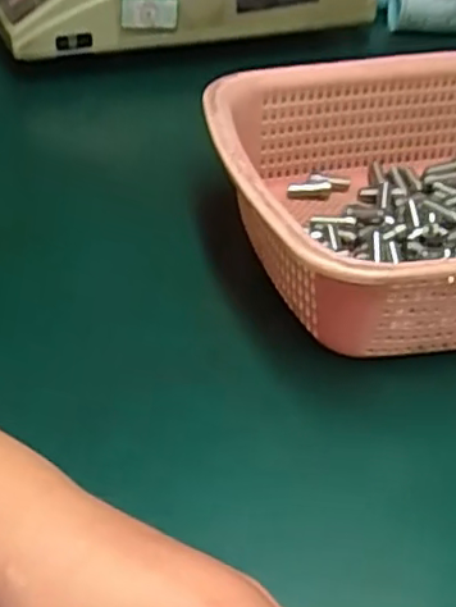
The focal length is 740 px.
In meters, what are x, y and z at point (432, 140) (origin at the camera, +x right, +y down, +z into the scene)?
(0.136, -0.107, 0.530)

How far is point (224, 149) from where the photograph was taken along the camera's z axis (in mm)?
382

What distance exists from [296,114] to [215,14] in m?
0.228

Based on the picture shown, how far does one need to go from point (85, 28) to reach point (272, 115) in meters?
0.234

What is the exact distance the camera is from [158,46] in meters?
0.681

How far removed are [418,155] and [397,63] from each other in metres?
0.067

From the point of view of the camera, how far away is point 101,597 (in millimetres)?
187

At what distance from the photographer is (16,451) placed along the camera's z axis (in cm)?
23.9

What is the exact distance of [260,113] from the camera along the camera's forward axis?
0.477 m

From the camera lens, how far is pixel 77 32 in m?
0.636

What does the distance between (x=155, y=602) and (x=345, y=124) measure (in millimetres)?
384

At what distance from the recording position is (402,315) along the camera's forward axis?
0.350 m

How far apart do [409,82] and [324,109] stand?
55 mm

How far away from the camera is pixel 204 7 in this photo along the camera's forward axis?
0.659 meters

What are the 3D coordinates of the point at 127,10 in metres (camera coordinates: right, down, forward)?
(-0.083, -0.232, 0.633)

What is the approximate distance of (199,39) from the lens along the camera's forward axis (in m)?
0.683

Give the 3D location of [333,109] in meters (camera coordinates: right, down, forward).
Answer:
(0.065, -0.119, 0.495)

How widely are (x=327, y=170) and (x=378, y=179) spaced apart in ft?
0.112
